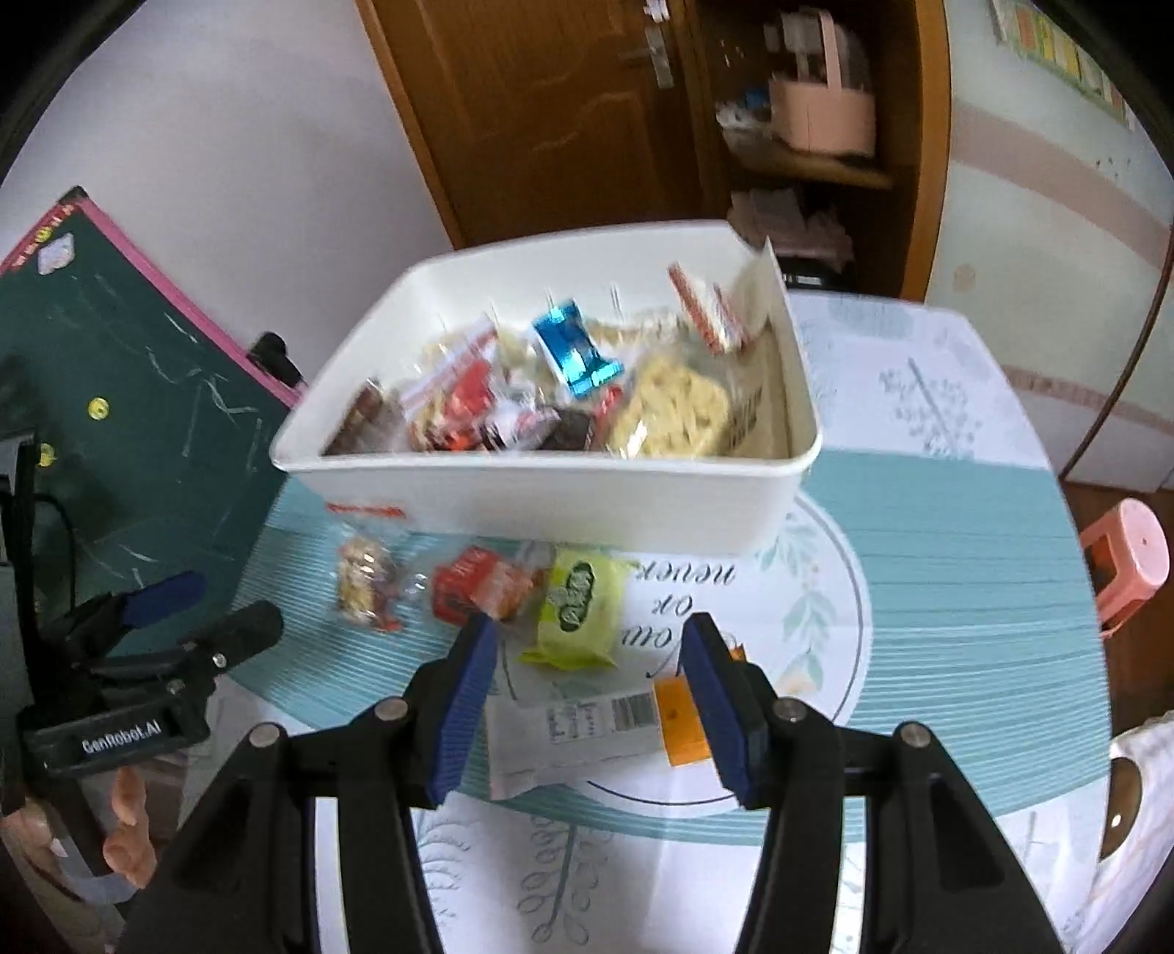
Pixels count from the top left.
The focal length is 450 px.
**How much is the width of the green packet? No need to be exact. Tell me briefly.**
0.04 metres wide.

**Along whichever side is longest, how long is the green packet? No need to be exact. Tell me briefly.**
Probably 0.06 metres.

**Given the white bin and the green packet, return the one farther from the camera. Tell me briefly.**
It would be the green packet.

